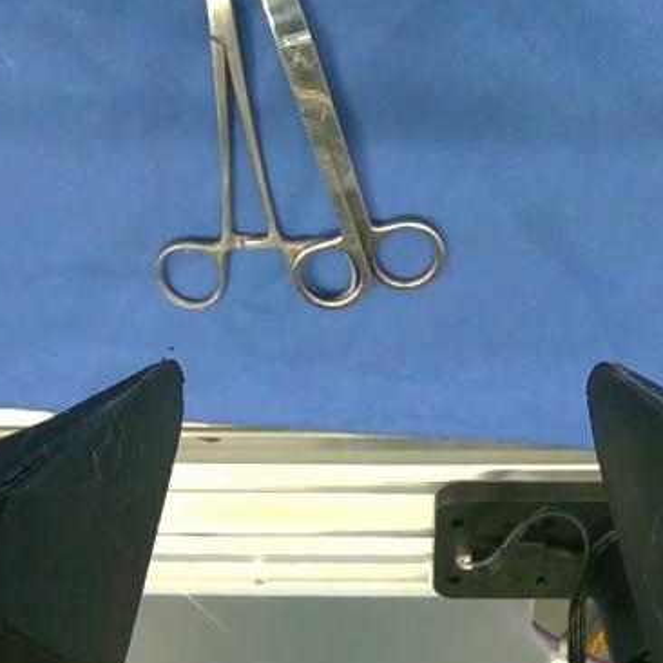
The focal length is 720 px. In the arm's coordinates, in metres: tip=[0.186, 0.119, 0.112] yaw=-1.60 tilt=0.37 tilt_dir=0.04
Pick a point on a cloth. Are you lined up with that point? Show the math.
Cloth: at (558, 67)
Spot straight below the gripper: (395, 201)
Gap right in the picture ~ 0.049 m
Gap up in the picture ~ 0.044 m
Picture right, in the arm's axes = (cos(yaw), sin(yaw)) = (cos(-1.60), sin(-1.60)) = (-0.029, -1.000)
Picture up, in the arm's axes = (-sin(yaw), cos(yaw)) = (1.000, -0.029)
Move = gap right * picture right + gap up * picture up = 0.049 * (-0.029, -1.000) + 0.044 * (1.000, -0.029) = (0.043, -0.050) m
Target = tip + move = (0.186, 0.119) + (0.043, -0.050) = (0.229, 0.069) m
Distance to move = sqrt(0.043**2 + (-0.050)**2) = 0.066 m
Lined up (within 0.02 m)? 0.066 >= 0.02, so no
